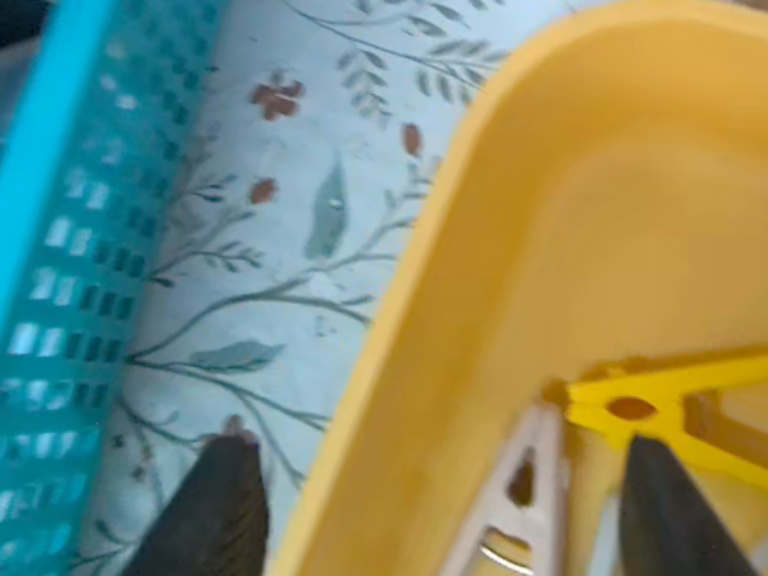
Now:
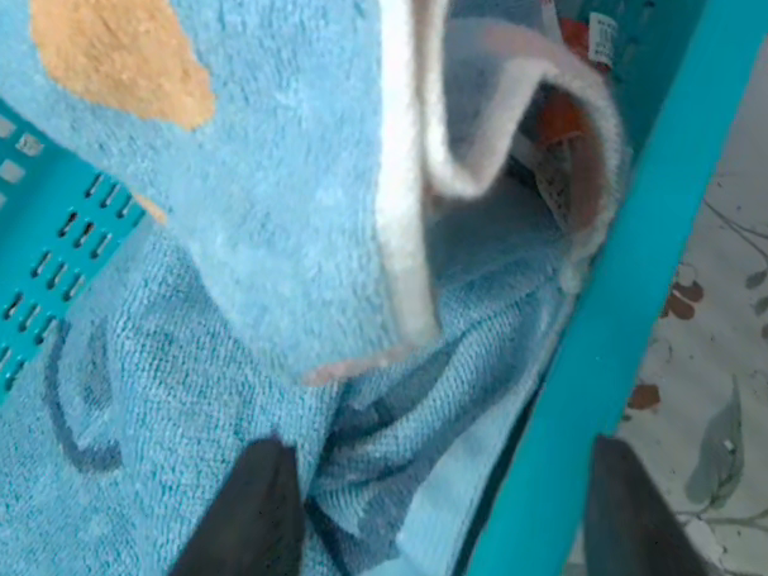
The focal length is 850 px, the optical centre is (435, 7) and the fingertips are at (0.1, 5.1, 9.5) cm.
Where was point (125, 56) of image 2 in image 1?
out of view
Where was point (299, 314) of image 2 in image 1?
out of view
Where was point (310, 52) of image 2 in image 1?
out of view
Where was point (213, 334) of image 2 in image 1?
out of view
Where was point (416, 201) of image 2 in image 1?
out of view
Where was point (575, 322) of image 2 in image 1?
[32, 92]
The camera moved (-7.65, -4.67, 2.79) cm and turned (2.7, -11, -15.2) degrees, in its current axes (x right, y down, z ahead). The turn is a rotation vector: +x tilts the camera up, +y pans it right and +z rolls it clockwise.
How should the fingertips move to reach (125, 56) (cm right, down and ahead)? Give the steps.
Same point in image 1: out of view, so can't triangulate
Depth by eye ≈ 16.0 cm
Right of the camera = (x - centre x) · depth / focal length = (125 - 435) · 16.0 / 850 = -5.8 cm
Down from the camera = (y - centre y) · depth / focal length = (56 - 7) · 16.0 / 850 = 0.9 cm
From the fingertips = (right, down, depth) - fingertips = (-5.8, 0.9, 16.0) - (0.1, 5.1, 9.5) = (-5.9, -4.2, 6.5) cm
Between the fingers? no
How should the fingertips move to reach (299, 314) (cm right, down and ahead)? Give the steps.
Same point in image 1: out of view, so can't triangulate
Depth by eye ≈ 14.7 cm
Right of the camera ≈ -2.4 cm
Down from the camera ≈ 5.0 cm
From the fingertips = (right, down, depth) - fingertips = (-2.4, 5.0, 14.7) - (0.1, 5.1, 9.5) = (-2.5, -0.1, 5.2) cm
Between the fingers? no
